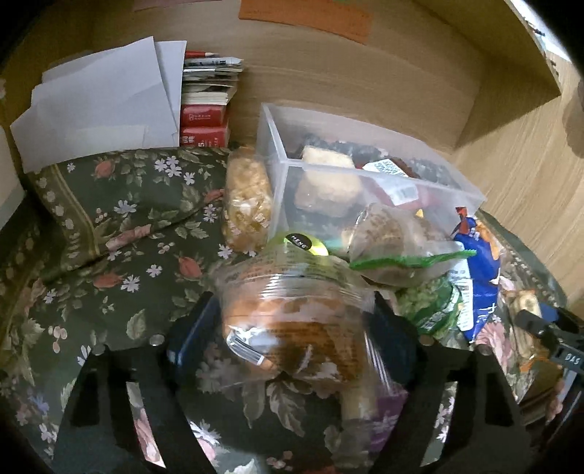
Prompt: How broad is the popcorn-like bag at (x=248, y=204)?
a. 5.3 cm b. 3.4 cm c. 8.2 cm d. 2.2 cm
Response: b. 3.4 cm

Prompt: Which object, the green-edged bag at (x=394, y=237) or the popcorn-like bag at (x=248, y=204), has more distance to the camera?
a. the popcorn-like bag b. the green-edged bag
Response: a. the popcorn-like bag

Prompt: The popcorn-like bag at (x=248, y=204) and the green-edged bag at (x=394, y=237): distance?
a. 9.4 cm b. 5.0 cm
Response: a. 9.4 cm

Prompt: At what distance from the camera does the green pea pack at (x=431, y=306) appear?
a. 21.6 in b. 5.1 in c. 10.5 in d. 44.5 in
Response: b. 5.1 in

